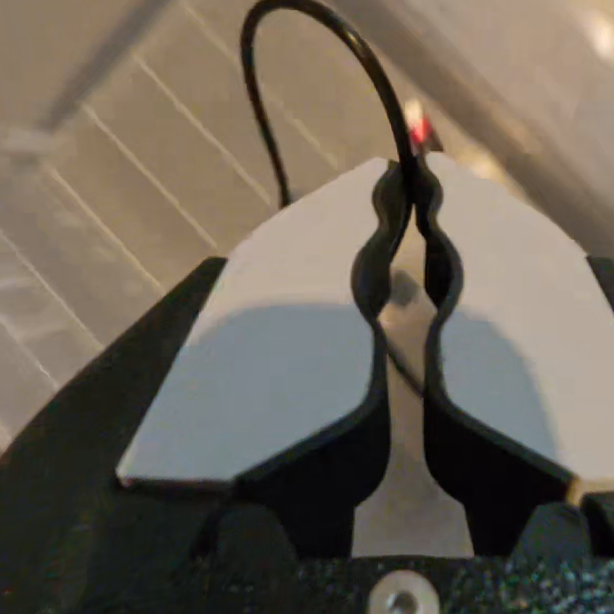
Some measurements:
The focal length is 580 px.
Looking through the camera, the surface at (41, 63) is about 288 millimetres away.
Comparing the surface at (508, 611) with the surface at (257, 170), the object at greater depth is the surface at (257, 170).
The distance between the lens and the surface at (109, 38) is 289 millimetres.
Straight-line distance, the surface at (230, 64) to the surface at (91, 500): 245 millimetres.
